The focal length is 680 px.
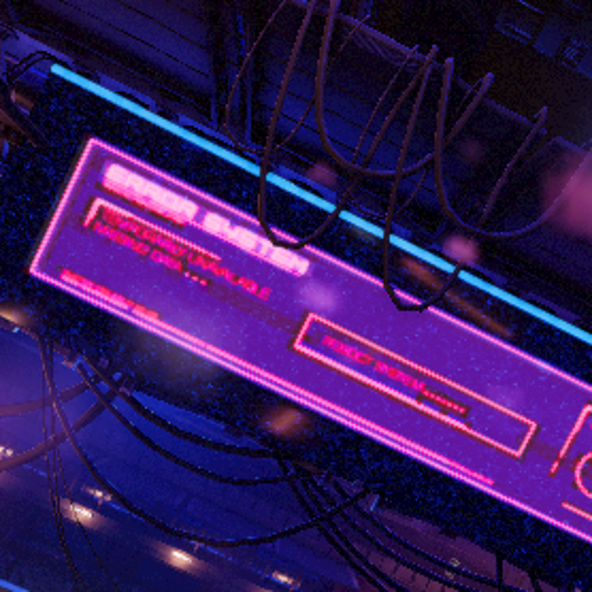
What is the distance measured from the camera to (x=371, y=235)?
11.8 m

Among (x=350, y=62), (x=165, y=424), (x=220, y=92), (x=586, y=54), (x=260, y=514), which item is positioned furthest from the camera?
(x=586, y=54)

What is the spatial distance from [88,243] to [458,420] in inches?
283

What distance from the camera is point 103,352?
41.6ft

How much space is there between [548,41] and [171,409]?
5509 cm

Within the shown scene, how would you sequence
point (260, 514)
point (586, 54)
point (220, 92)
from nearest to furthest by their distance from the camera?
point (220, 92) < point (260, 514) < point (586, 54)

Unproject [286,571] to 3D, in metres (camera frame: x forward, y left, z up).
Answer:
(34.15, 0.22, -13.36)

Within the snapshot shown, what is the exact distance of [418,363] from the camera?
12032mm

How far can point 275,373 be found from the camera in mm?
12360

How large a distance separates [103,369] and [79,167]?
143 inches

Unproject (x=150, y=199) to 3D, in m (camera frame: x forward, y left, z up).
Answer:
(12.18, 2.41, 1.69)

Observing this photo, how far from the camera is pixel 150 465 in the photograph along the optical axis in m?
34.5

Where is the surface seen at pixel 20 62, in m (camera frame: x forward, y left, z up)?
(12.85, 4.77, 4.16)

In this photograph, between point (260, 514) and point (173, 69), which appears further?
point (260, 514)

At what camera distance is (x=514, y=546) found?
40.4 feet

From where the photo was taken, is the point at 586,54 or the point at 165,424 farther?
the point at 586,54

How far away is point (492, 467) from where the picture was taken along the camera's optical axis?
12138mm

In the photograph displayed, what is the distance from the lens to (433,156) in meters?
7.45

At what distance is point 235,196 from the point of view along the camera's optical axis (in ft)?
39.4

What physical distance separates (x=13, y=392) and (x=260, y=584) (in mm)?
14905

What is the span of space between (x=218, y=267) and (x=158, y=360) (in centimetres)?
198

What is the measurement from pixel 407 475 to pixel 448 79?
7.51 m

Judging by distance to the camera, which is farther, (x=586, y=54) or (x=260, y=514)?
(x=586, y=54)
